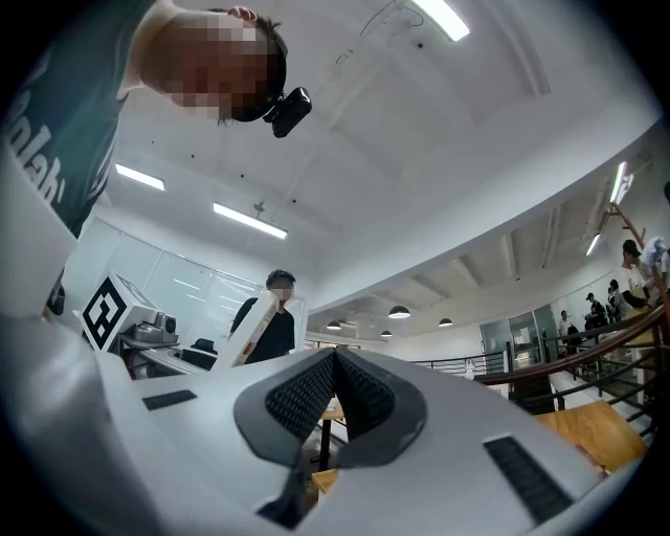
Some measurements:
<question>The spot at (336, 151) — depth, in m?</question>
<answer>Approximately 2.099 meters.</answer>
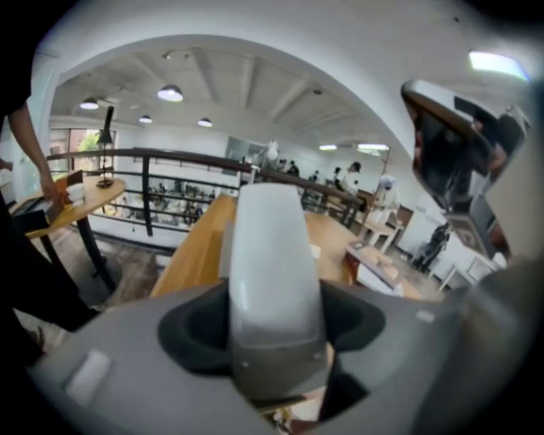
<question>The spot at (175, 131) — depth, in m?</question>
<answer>Approximately 4.391 meters.</answer>
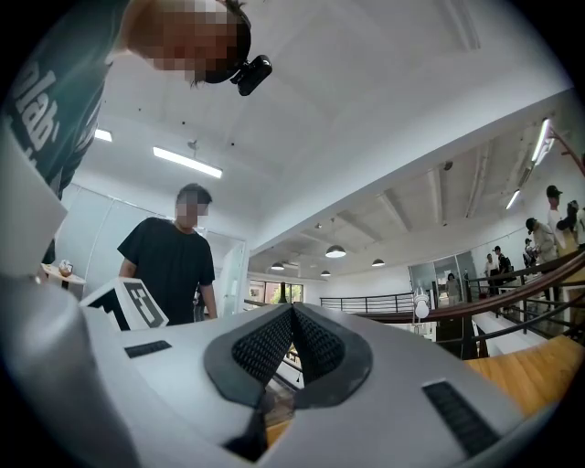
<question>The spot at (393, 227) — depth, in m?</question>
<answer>Approximately 4.804 meters.</answer>
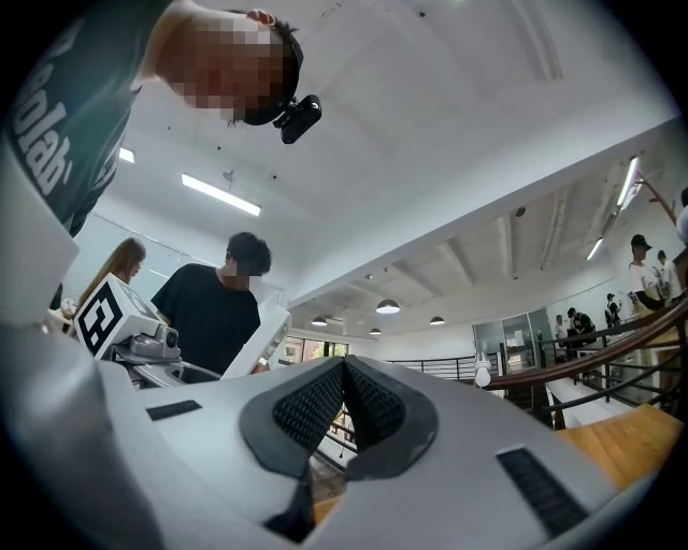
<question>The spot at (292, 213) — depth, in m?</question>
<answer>Approximately 3.114 meters.</answer>
